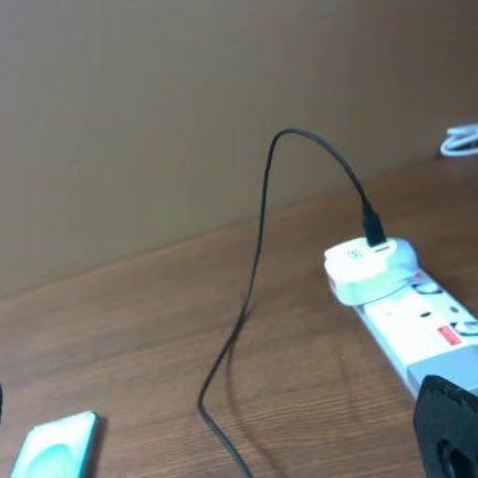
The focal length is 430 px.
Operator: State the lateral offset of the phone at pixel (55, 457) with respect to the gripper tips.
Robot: 12.3 cm left
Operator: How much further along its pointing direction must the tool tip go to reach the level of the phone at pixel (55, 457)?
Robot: 16.4 cm
